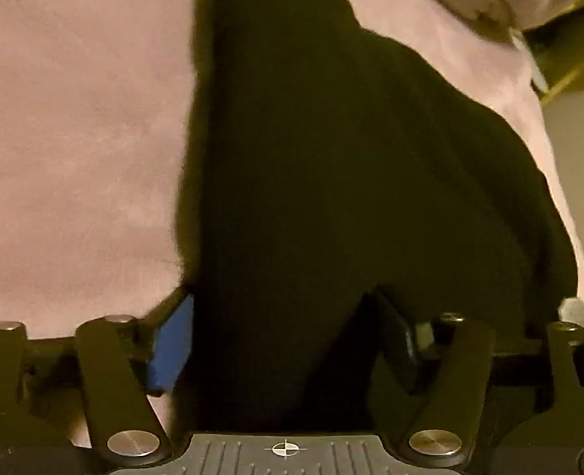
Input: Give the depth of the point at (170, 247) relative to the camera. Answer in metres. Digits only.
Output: 0.157
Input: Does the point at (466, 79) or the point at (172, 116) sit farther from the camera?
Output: point at (466, 79)
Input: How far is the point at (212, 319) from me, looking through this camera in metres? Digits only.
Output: 0.144
